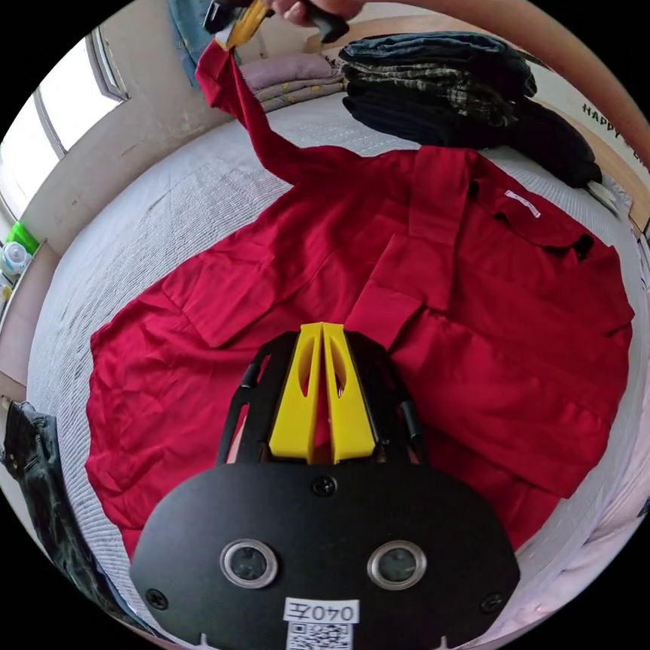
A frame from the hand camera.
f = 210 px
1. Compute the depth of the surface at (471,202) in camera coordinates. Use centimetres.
Approximately 23.8 cm.
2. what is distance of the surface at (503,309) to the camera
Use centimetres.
Approximately 16.4 cm.
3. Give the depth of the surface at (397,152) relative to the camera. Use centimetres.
Approximately 29.2 cm.
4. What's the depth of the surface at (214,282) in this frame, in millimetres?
Approximately 250 mm.
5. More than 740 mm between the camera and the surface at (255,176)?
No.
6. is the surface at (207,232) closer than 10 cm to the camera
No.
